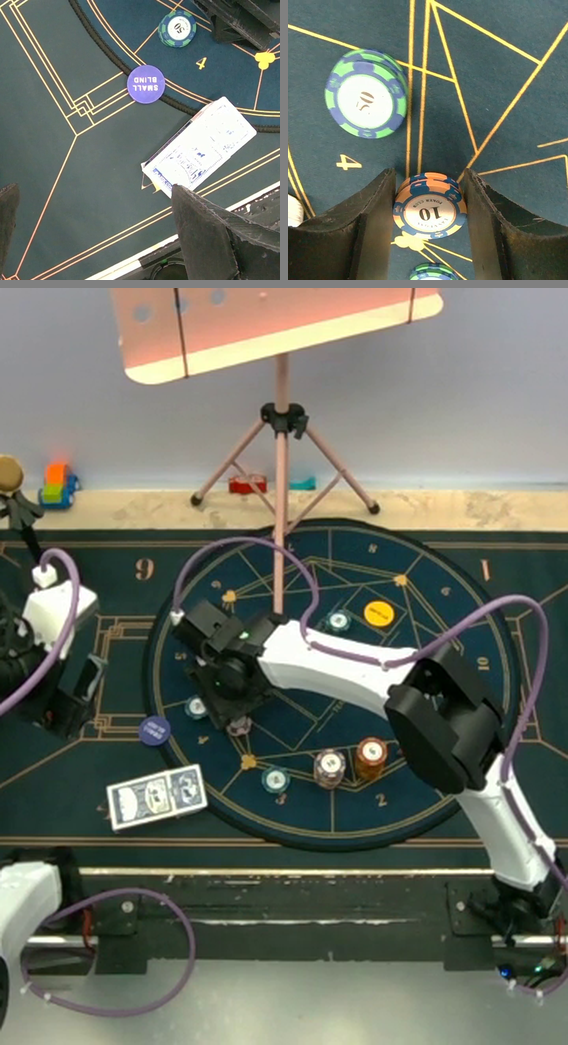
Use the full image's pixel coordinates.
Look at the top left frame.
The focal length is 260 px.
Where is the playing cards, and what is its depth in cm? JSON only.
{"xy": [199, 148], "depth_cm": 32.1}
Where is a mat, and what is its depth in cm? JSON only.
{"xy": [48, 89], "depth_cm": 34.0}
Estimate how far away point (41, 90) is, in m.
0.341
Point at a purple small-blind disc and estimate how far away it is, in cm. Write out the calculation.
Pixel: (146, 84)
Edges: (126, 84), (164, 84)
Size in pixels = 164 - 126 = 38 px
Physical size: about 4.7 cm
Depth = focal length * physical size / size in pixels = 260 * 4.7 / 38 = 32.2 cm
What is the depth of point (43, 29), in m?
0.327
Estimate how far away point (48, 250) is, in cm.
37.9
